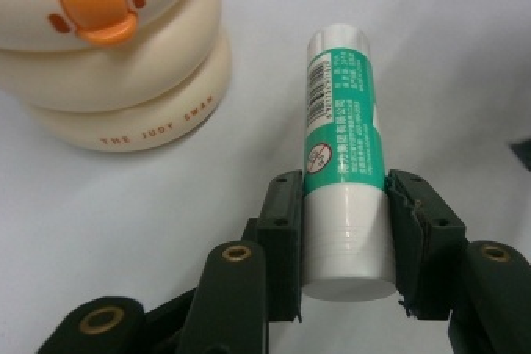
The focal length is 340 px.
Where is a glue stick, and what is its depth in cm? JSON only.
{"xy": [348, 273], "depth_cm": 7.3}
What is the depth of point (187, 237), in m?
0.158
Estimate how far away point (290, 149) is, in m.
0.180
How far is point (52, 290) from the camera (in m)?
0.145
